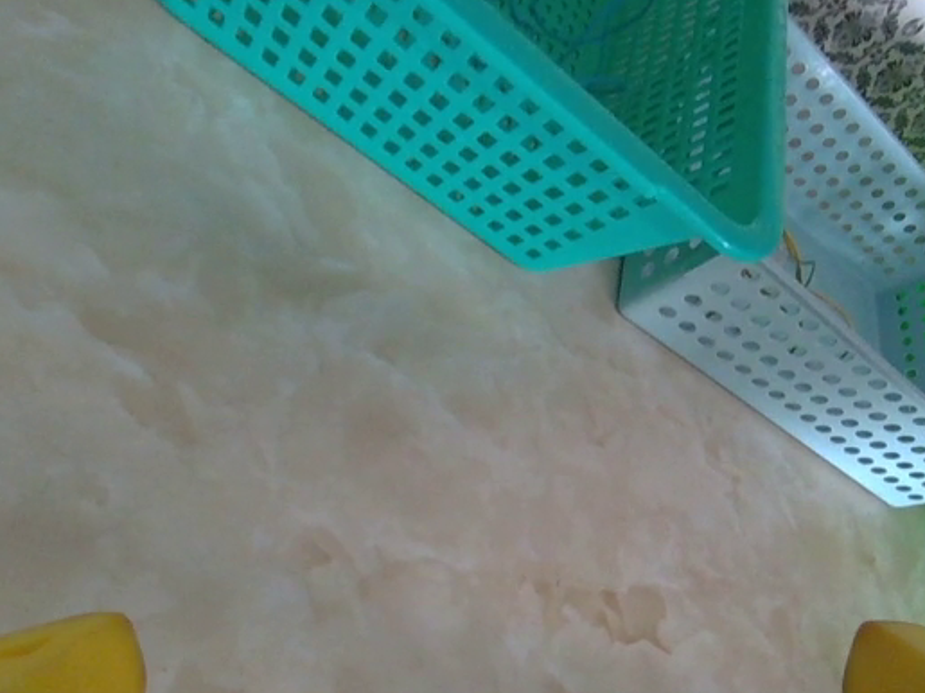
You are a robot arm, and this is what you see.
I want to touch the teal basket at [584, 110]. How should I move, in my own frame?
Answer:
2.7 cm to the right, 5.6 cm up, 15.6 cm forward.
